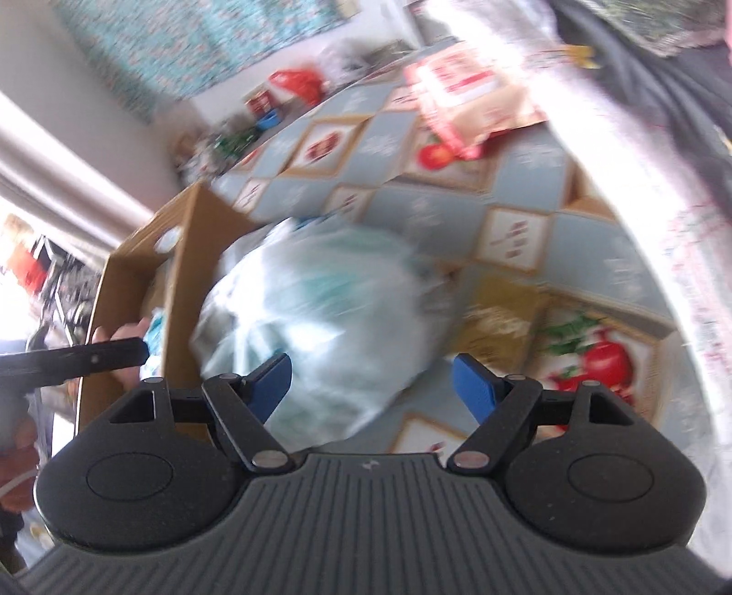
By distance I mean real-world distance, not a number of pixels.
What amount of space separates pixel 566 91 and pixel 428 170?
0.179 m

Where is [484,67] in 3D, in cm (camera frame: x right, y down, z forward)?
(13.4, -24.9, 32.6)

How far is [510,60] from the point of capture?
0.993 feet

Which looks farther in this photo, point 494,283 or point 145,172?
point 145,172

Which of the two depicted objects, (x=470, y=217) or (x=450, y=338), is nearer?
(x=450, y=338)

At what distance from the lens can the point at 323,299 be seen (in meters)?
0.219

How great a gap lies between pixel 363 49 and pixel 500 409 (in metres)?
1.864

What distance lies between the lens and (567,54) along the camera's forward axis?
26.6 cm

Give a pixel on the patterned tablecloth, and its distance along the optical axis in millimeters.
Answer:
(462, 215), 321 millimeters

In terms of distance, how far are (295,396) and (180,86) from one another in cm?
184.2

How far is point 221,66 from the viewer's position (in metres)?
1.363

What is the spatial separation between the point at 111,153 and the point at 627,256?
6.060 ft

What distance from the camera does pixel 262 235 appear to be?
0.328 meters

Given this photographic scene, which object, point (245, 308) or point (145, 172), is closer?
point (245, 308)

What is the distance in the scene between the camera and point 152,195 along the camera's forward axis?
139.7 cm

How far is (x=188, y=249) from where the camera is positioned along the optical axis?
1.067 feet

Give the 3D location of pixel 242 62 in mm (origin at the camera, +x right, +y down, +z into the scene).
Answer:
(-644, -1101, 1385)

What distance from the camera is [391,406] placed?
0.867ft
